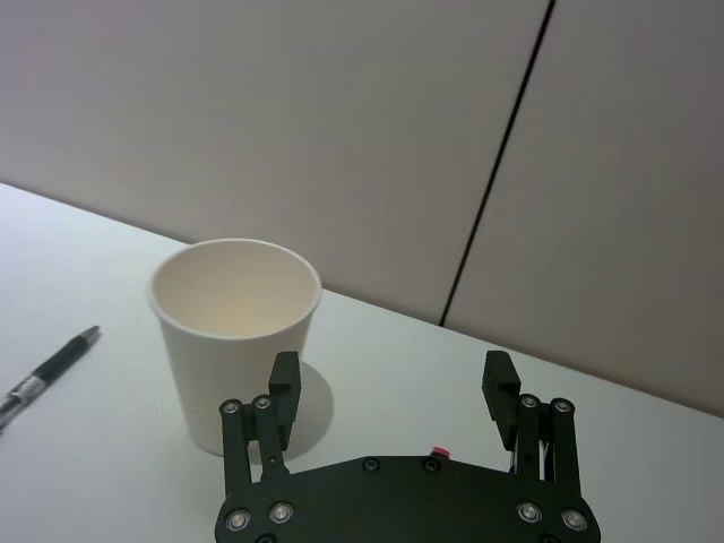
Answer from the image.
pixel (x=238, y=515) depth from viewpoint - 11 centimeters
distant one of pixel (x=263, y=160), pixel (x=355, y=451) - pixel (x=263, y=160)
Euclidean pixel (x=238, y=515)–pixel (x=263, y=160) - 32 centimeters
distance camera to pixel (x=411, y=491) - 11 centimeters
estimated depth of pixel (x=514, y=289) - 37 centimeters
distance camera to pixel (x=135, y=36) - 36 centimeters
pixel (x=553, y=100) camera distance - 29 centimeters
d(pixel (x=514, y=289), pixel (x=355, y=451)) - 19 centimeters
